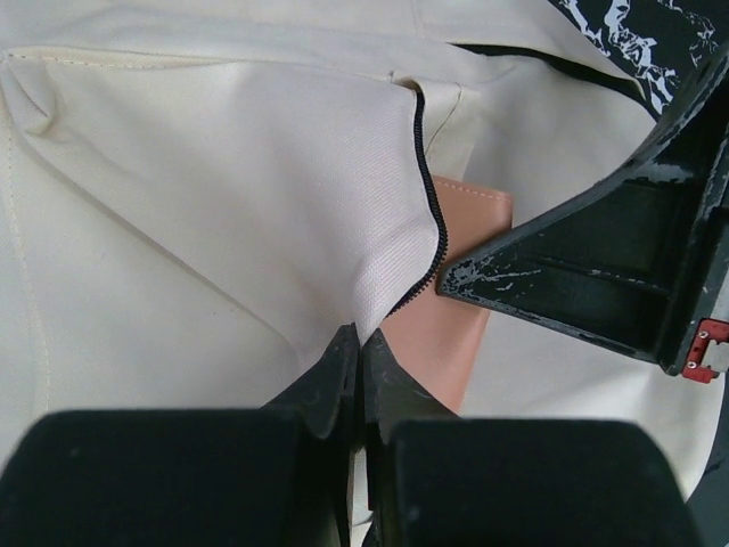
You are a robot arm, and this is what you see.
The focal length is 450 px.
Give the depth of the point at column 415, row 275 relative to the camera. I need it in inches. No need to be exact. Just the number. 6
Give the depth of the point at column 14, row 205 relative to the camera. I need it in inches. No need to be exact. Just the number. 8
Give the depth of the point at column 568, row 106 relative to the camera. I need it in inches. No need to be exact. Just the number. 11
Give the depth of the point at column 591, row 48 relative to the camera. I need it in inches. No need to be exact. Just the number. 12
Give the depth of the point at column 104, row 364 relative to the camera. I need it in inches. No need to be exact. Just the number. 8
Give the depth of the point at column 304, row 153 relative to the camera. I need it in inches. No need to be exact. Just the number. 7
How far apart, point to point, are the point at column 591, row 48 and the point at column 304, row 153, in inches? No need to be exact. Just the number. 10
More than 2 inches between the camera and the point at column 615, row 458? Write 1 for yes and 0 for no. 0
